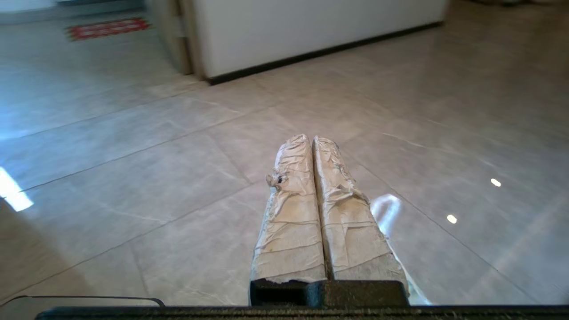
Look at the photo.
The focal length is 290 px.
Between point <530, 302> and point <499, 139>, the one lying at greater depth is point <499, 139>.
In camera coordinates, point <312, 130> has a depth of 1.3 metres.
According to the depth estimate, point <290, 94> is 1.5 metres from the camera.
